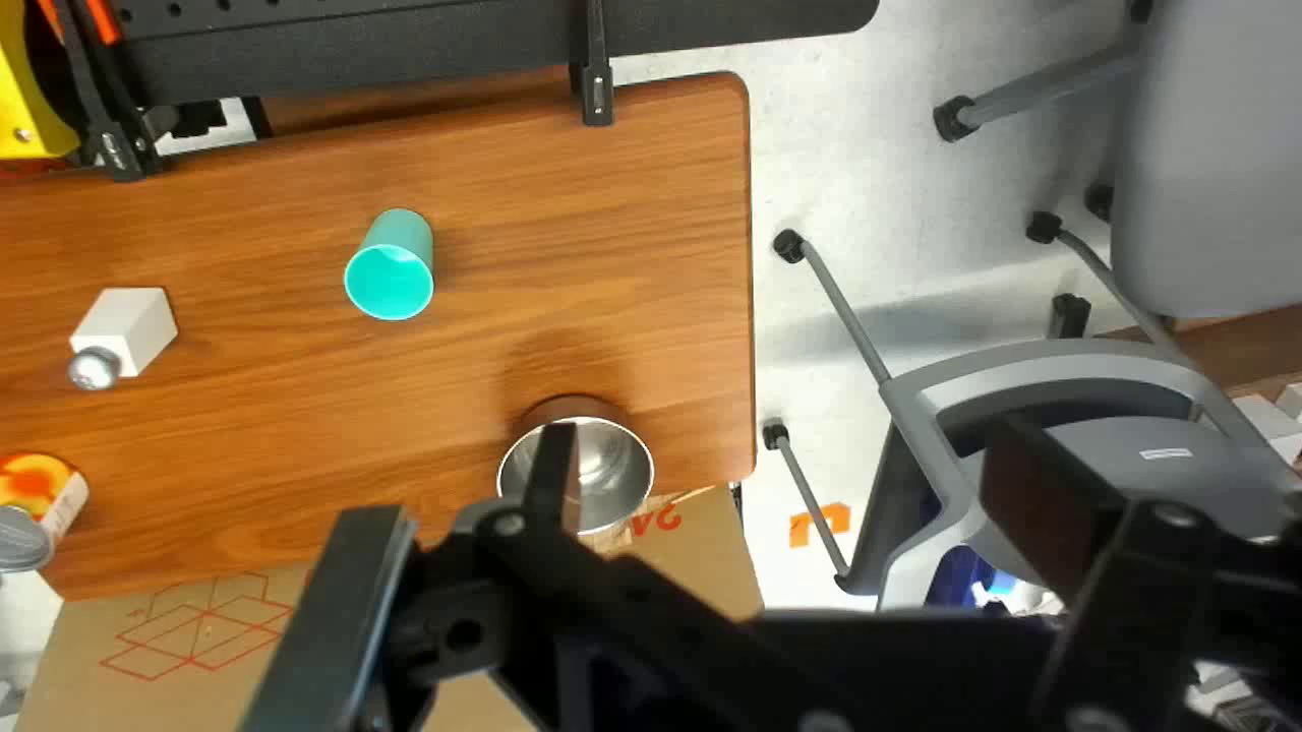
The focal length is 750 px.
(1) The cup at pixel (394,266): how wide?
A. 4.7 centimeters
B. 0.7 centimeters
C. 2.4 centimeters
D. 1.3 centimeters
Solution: A
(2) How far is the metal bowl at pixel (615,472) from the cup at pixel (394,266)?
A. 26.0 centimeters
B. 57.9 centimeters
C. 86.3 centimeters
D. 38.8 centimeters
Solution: A
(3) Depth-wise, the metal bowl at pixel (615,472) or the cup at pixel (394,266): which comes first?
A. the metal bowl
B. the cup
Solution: B
